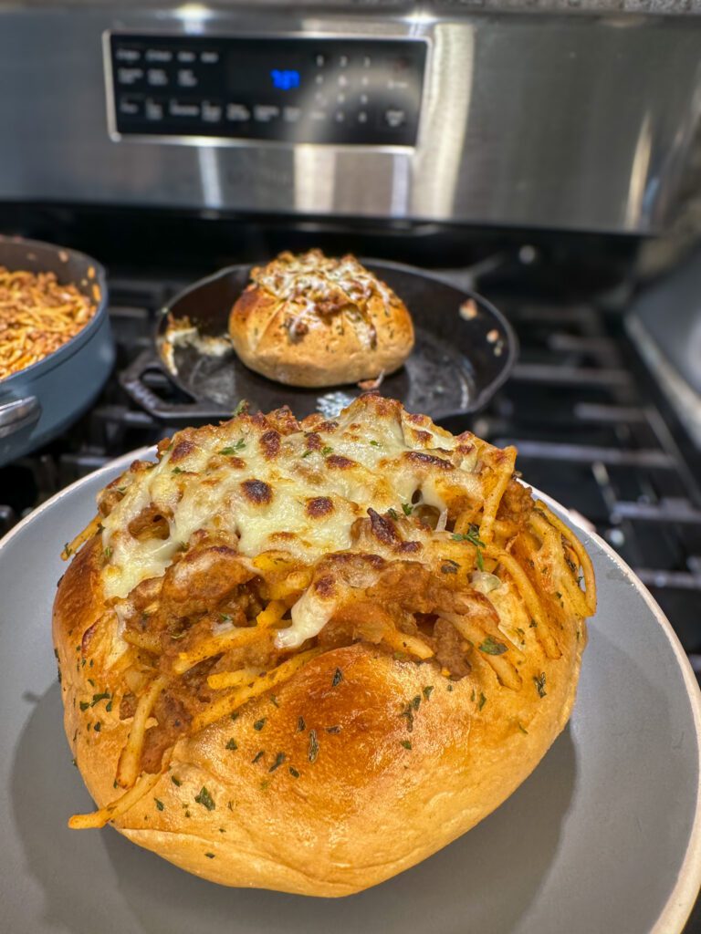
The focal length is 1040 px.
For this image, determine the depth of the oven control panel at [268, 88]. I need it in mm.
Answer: 796
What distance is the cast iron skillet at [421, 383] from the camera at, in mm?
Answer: 782
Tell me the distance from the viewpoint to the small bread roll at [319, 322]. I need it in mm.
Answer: 758
